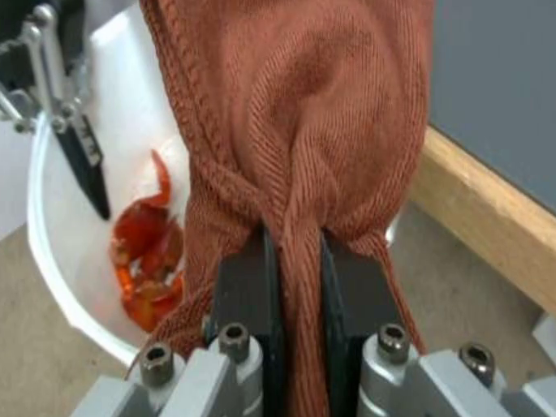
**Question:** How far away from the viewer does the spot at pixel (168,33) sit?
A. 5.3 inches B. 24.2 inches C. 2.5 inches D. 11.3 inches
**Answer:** A

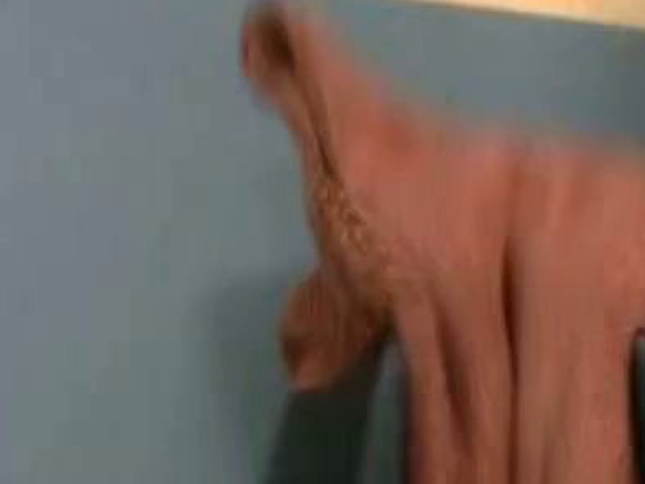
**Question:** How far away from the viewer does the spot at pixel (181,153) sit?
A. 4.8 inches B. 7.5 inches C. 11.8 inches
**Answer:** C

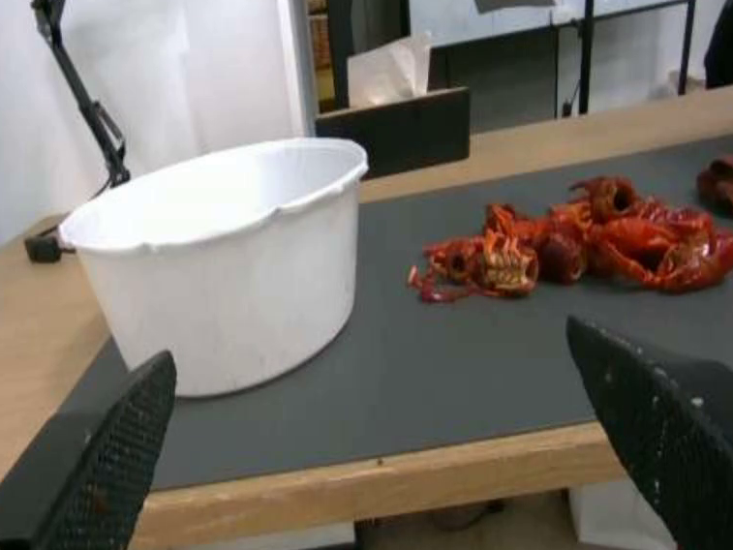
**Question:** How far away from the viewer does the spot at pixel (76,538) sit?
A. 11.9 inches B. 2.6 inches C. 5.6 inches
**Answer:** B

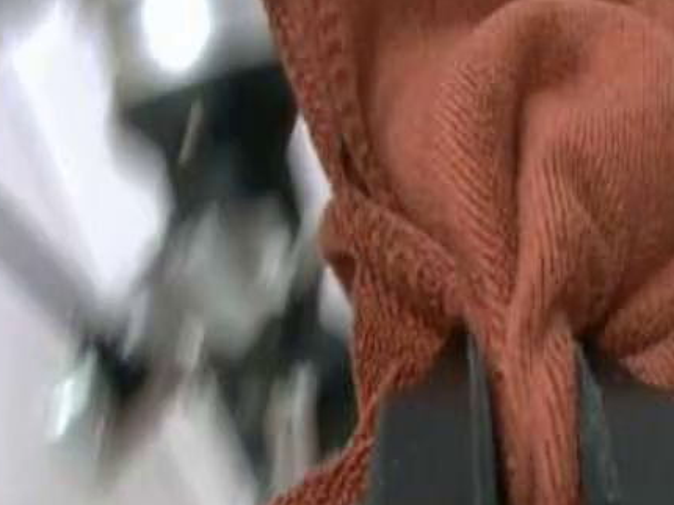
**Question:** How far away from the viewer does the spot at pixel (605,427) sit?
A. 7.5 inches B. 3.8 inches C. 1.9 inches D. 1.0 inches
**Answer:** B

